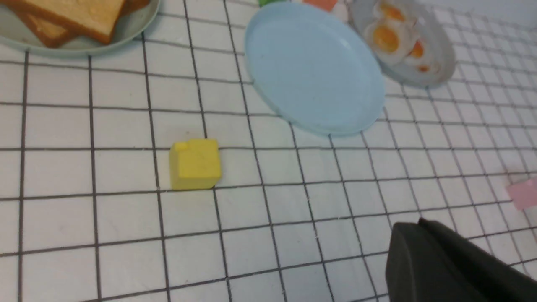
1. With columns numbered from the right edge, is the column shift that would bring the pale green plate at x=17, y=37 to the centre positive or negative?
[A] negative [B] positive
[A]
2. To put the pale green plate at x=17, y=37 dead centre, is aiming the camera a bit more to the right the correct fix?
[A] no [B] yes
[A]
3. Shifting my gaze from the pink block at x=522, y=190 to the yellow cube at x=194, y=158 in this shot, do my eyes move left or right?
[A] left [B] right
[A]
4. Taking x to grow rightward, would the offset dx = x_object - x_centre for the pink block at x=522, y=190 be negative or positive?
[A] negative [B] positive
[B]
